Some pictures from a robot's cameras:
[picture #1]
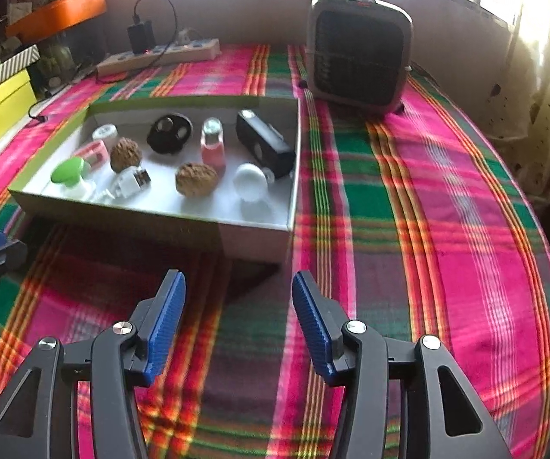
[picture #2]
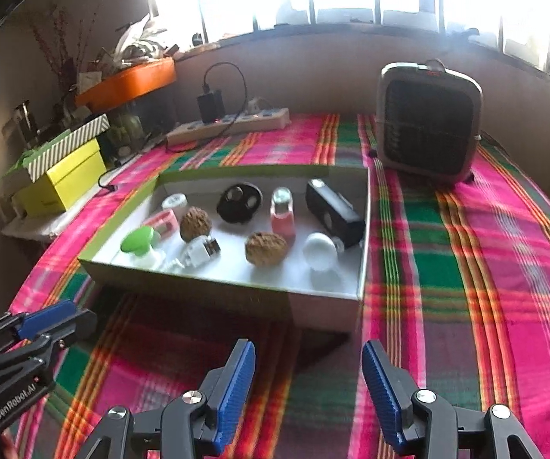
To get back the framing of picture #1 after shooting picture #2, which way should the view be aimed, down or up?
down
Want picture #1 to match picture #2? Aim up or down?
up
